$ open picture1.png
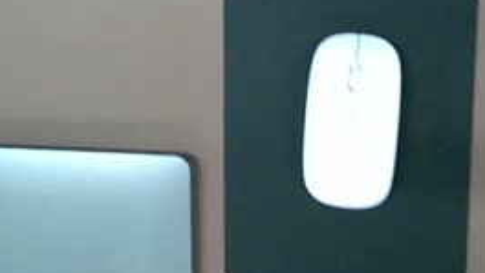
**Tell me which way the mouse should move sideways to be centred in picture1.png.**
Left.

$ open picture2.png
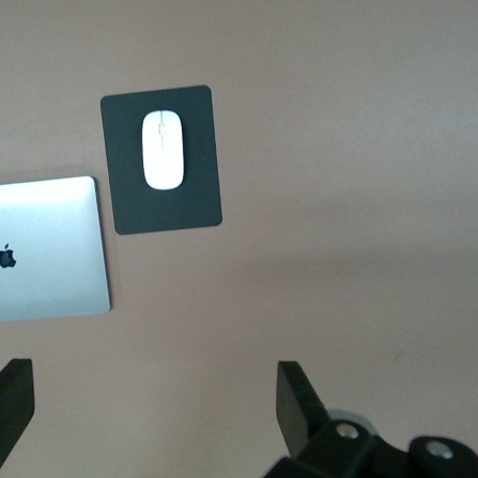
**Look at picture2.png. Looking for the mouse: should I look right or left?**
Left.

